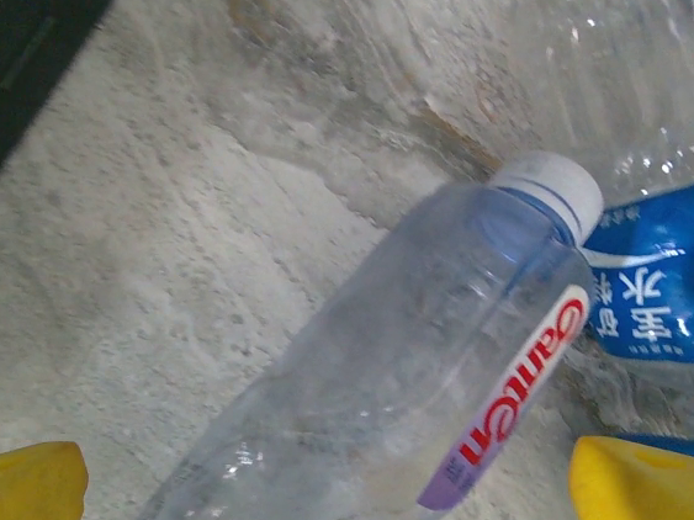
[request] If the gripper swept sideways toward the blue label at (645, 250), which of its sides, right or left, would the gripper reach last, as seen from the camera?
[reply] Right.
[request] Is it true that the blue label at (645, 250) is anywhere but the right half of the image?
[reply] No.
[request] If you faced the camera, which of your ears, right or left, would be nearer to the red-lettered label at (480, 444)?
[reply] Left.
